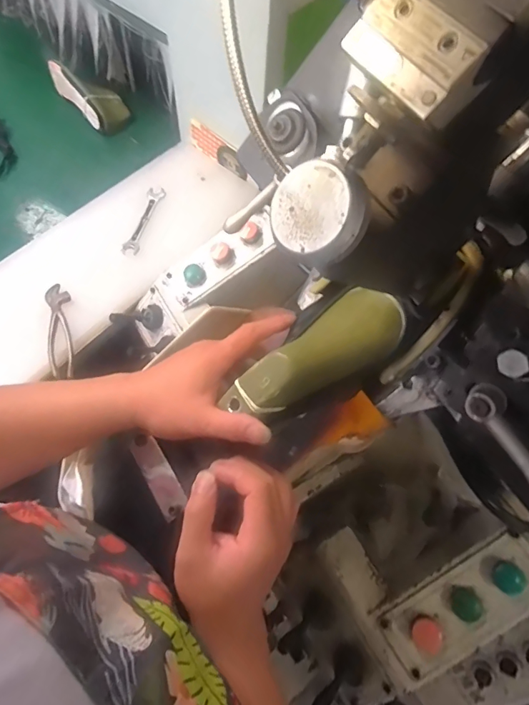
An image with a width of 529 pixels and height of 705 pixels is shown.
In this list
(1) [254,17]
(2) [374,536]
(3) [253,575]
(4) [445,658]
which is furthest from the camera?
(2) [374,536]

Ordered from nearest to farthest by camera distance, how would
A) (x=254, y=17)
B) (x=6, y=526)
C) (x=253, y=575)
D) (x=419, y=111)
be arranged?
(x=419, y=111), (x=6, y=526), (x=253, y=575), (x=254, y=17)

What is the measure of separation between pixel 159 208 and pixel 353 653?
0.812m

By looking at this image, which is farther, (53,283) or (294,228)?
(53,283)

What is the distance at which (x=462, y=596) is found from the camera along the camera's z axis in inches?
22.60

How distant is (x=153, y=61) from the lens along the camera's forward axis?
876 mm

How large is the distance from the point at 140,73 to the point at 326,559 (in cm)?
99.9

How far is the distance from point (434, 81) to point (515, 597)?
0.598 meters

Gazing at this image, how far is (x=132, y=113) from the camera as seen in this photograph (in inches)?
40.06

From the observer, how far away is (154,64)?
0.884 metres

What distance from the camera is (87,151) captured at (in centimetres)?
99.8

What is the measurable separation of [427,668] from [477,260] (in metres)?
0.496

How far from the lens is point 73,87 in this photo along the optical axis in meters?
1.012

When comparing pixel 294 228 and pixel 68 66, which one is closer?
pixel 294 228

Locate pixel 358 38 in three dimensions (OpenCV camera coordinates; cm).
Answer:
(3.8, -12.9, 17.8)

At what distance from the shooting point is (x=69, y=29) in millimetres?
955

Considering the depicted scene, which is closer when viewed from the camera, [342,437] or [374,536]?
[342,437]

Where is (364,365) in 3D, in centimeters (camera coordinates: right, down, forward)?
(8.4, 1.0, 37.9)

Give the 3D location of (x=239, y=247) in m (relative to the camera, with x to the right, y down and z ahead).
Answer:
(-0.044, -0.181, 0.760)

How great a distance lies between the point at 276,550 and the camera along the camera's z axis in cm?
35.0

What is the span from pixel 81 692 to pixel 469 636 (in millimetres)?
501

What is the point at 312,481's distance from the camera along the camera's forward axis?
652mm

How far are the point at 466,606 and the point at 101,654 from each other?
18.75 inches
